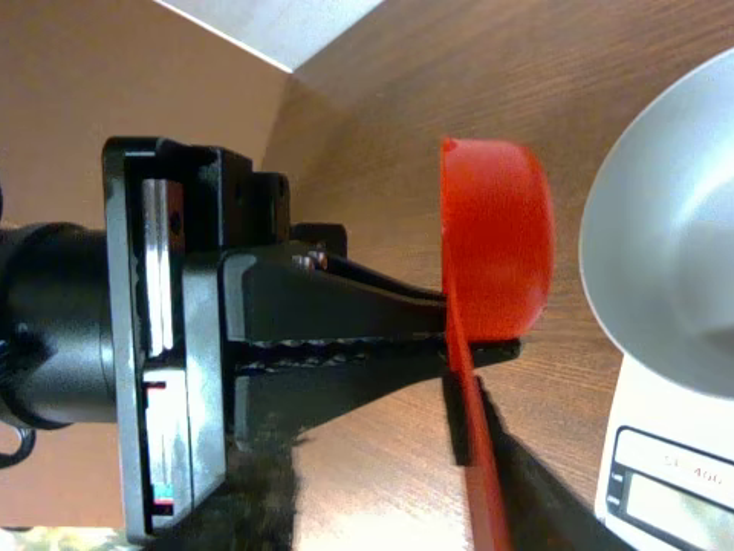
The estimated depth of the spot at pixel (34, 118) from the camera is 0.730 meters.
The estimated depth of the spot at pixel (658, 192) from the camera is 0.197 meters.
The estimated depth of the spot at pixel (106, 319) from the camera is 0.124 meters.
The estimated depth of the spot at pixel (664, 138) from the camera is 0.186 meters.
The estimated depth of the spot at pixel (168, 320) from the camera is 0.119 meters.
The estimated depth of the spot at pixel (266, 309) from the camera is 0.115 meters.
